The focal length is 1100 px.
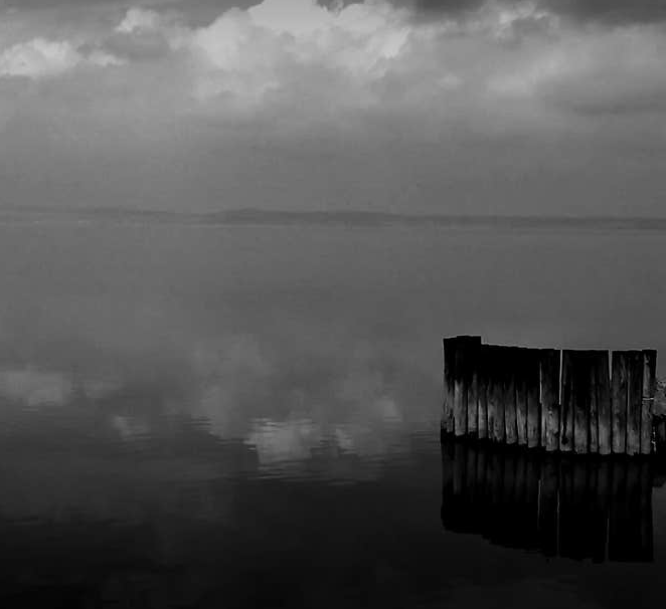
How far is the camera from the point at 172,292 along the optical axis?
6866 cm

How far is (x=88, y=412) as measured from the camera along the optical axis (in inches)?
1060

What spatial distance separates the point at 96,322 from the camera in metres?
50.2

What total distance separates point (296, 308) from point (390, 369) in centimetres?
2325

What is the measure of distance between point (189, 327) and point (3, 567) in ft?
110

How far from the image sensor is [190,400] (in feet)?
95.5

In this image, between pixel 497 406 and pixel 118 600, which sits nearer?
pixel 118 600

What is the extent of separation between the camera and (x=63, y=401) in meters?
28.7

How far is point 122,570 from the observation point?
1520cm

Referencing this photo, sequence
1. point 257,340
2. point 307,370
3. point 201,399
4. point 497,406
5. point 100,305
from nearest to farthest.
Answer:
point 497,406, point 201,399, point 307,370, point 257,340, point 100,305

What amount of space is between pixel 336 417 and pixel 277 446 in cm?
339

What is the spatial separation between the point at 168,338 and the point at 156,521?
88.6 ft

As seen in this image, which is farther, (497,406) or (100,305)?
(100,305)

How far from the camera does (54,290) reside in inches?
2735

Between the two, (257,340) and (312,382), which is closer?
(312,382)

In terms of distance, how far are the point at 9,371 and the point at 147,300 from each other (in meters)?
28.0

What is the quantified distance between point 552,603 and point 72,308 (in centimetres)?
4605

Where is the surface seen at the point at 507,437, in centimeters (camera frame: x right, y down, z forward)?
(334, 255, 2098)

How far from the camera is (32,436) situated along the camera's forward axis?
23.9m

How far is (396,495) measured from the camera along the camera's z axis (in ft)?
63.0

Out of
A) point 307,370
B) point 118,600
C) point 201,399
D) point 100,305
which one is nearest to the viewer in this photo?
point 118,600

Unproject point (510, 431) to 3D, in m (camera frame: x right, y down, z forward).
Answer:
(3.38, 2.42, 20.89)

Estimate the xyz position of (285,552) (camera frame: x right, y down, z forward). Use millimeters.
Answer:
(-693, 3607, 16087)
